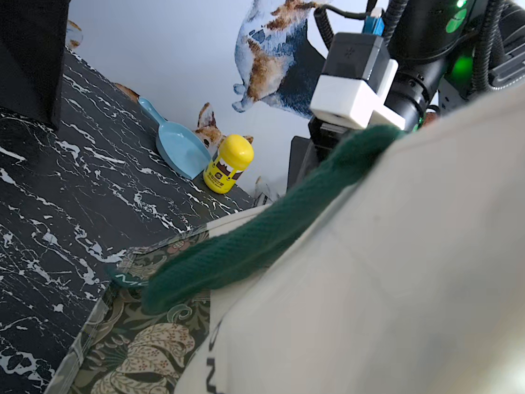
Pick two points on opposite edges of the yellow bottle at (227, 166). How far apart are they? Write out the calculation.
Real size ≈ 12.8 cm
Edges: (214, 191), (244, 137)
Size in pixels = √((244 - 214)² + (191 - 137)²) = 62 px
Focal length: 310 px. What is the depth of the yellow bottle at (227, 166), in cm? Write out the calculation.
Depth = focal length × real size / size in pixels = 310 × 12.8 / 62 = 64.0 cm
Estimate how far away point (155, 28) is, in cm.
69.6
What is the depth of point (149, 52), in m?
0.725
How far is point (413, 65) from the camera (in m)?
0.255
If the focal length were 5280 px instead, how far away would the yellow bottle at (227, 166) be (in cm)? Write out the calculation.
Depth = focal length × real size / size in pixels = 5280 × 12.8 / 62 = 1090.1 cm
